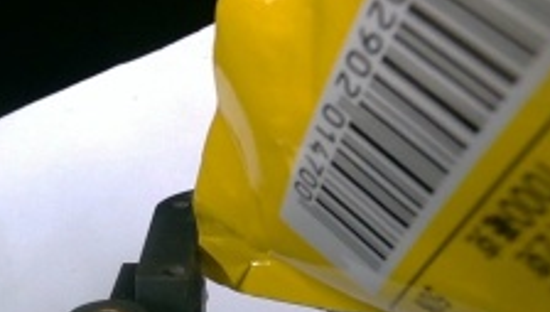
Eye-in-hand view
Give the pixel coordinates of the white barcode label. [443, 72]
